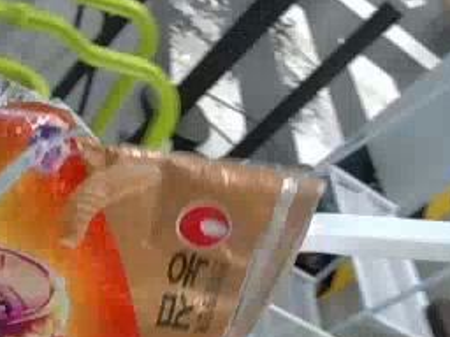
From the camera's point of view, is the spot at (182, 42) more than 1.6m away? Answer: yes
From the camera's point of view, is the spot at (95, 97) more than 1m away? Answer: yes
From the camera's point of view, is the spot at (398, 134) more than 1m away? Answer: yes
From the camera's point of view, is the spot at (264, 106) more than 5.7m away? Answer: no
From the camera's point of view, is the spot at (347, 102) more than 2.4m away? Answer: yes
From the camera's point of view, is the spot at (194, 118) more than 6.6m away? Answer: no
